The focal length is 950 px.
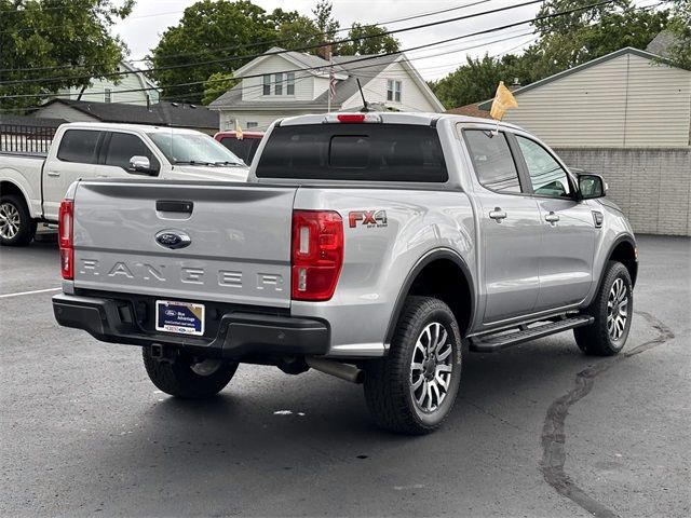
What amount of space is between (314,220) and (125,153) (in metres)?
10.4

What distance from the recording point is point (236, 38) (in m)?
79.2

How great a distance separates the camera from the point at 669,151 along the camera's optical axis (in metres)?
23.3

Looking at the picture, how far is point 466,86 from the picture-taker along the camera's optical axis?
6688 centimetres

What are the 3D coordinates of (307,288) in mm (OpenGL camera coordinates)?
(-198, -153, -4898)

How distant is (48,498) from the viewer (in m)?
4.60

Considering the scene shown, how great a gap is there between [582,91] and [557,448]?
92.2 ft

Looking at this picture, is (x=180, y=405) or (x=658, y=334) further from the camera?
(x=658, y=334)

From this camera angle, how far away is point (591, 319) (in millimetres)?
7840

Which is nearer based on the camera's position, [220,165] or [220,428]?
[220,428]

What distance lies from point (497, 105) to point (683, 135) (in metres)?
13.9

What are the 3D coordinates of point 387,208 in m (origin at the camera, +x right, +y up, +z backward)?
(0.23, 0.28, -5.29)

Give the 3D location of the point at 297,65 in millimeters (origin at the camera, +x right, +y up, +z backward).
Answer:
(-2526, 10188, -49844)

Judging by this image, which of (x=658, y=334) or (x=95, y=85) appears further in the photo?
(x=95, y=85)

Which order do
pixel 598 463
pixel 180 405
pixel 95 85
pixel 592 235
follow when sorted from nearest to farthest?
1. pixel 598 463
2. pixel 180 405
3. pixel 592 235
4. pixel 95 85

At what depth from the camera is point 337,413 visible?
6230mm

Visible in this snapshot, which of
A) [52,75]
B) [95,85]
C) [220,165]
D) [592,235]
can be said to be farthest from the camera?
[95,85]

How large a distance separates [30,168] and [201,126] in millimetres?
45710

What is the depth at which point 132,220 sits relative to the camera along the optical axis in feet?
17.6

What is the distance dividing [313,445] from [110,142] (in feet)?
33.9

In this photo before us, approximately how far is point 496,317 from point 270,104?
148 ft

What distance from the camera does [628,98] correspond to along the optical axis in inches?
1215

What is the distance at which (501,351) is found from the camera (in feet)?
28.0
